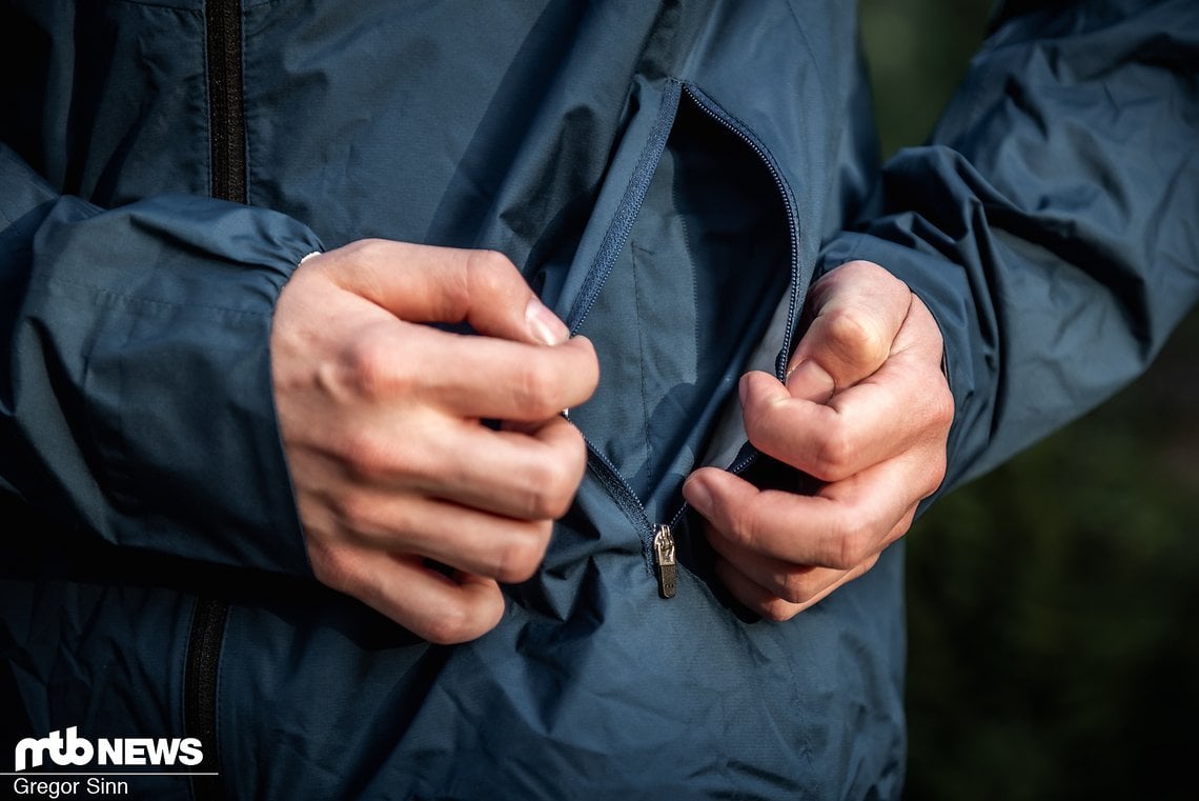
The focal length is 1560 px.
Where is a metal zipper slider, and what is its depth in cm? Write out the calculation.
Pixel: (666, 561)
Edge pixels: (662, 525), (668, 597)
Span in pixels = √((668 - 662)² + (597 - 525)²) = 72 px
Real span ≈ 2.0 cm
Depth = focal length · real span / span in pixels = 1560 · 2.0 / 72 = 43.3 cm
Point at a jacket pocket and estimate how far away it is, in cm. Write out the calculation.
Pixel: (678, 296)
Edge pixels: (647, 556), (704, 95)
Span in pixels = √((704 - 647)² + (556 - 95)²) = 465 px
Real span ≈ 13.1 cm
Depth = focal length · real span / span in pixels = 1560 · 13.1 / 465 = 43.9 cm
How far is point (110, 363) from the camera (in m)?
0.387
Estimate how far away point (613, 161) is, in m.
0.431
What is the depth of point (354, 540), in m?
0.385
